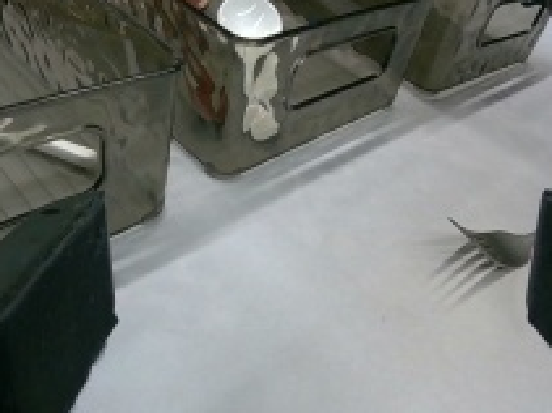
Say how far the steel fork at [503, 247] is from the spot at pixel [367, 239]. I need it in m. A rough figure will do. Around 0.07 m
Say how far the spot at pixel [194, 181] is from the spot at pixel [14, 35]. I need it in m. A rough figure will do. Around 0.14 m
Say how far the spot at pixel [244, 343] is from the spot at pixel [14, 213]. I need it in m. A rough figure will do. Around 0.11 m
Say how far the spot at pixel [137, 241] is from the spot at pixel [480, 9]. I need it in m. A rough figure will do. Around 0.25 m
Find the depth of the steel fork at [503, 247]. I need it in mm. Around 280 mm
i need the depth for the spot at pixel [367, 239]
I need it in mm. Around 269 mm
